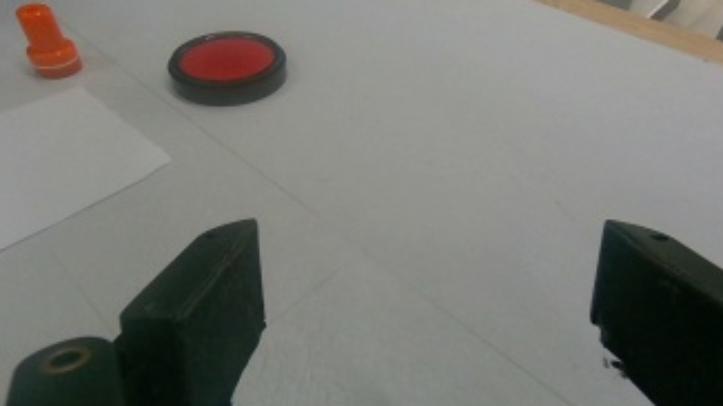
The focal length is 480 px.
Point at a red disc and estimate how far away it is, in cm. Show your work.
Pixel: (227, 58)
Endpoints: (180, 59), (273, 59)
Size in the image = 273 − 180 = 93 px
Physical size ≈ 5.5 cm
Depth = focal length × physical size / size in the image = 480 × 5.5 / 93 = 28.4 cm
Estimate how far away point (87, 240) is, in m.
0.201
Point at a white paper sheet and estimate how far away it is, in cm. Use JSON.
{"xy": [14, 171], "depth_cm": 22.9}
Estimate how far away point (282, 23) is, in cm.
35.0
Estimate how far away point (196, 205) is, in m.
0.218
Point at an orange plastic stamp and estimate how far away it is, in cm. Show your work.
Pixel: (52, 52)
Endpoints: (27, 50), (60, 33)
Size in the image = √((60 − 27)² + (50 − 33)²) = 37 px
Physical size ≈ 2.2 cm
Depth = focal length × physical size / size in the image = 480 × 2.2 / 37 = 28.5 cm
